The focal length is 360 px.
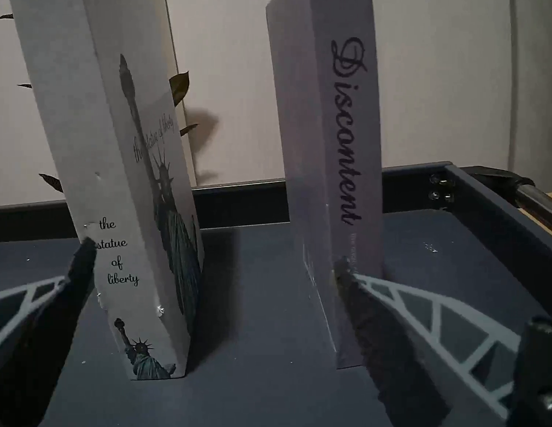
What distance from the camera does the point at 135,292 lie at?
21.1 cm

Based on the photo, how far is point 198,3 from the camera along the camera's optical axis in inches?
51.91

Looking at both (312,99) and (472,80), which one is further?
(472,80)

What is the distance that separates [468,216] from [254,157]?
126.7cm

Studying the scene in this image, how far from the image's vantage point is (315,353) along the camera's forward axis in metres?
0.26

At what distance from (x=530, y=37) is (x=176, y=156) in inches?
68.01

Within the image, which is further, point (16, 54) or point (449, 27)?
point (16, 54)

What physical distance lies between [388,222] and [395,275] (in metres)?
0.10

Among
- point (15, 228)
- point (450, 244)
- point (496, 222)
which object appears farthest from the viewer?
point (15, 228)

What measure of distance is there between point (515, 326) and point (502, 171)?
0.20 metres

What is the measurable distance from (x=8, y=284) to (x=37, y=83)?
0.997ft

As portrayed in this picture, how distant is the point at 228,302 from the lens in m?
0.31

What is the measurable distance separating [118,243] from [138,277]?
0.98 inches

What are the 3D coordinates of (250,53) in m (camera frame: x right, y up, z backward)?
(-0.092, 0.655, -1.403)

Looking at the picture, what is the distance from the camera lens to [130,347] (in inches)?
8.99

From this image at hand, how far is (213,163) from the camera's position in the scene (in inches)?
62.90

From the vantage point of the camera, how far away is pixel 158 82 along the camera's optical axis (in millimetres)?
272

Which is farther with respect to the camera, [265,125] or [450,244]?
[265,125]

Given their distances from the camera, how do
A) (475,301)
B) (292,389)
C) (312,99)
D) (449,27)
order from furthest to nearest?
(449,27) → (475,301) → (292,389) → (312,99)

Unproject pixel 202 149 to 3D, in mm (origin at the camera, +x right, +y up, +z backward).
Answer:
(-324, 286, -1571)

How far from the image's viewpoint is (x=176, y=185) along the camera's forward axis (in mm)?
297

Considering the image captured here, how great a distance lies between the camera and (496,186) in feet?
1.24

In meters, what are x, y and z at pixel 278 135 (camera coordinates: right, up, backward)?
(0.021, 0.338, -1.547)
